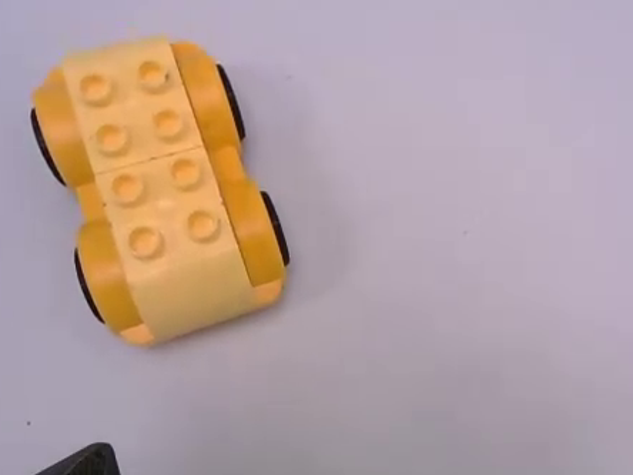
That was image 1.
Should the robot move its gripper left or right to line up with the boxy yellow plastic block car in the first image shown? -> left
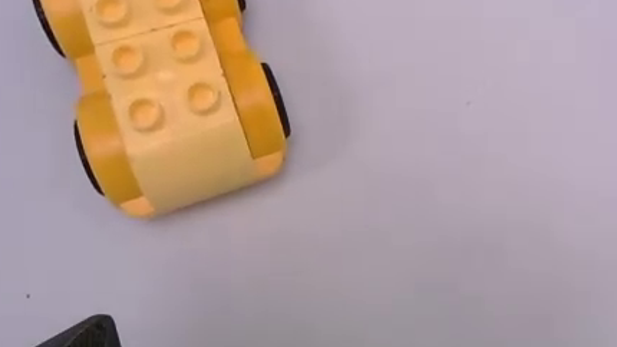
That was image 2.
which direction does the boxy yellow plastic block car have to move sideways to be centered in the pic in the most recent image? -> right
